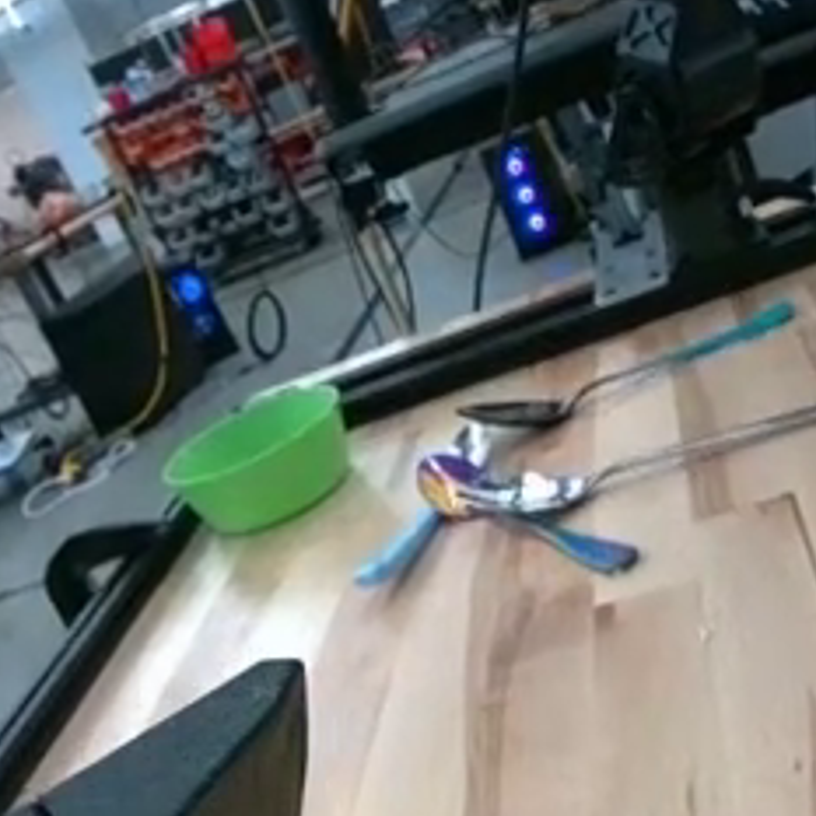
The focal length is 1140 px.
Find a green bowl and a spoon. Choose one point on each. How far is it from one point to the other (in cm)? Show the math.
Green bowl: pixel (257, 471), depth: about 68.4 cm
Spoon: pixel (537, 411), depth: about 66.5 cm
Gap in the image plane: about 17.1 cm
Depth gap = 68.4 - 66.5 = 1.9 cm
Total distance = sqrt(gap in the image plane^2 + depth gap^2) = sqrt(17.1^2 + 1.9^2) = 17.2 cm
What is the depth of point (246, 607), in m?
0.60
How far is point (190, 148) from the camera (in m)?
4.84
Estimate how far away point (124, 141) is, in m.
4.80
